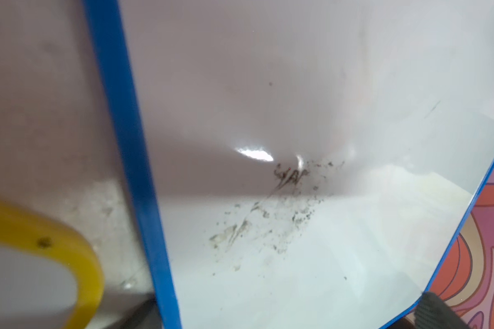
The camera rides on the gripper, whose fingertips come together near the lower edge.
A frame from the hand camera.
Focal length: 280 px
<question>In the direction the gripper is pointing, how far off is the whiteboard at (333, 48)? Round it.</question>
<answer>2 cm</answer>
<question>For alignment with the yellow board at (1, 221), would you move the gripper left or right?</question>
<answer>left</answer>
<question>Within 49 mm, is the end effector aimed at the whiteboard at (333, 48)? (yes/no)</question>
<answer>no</answer>
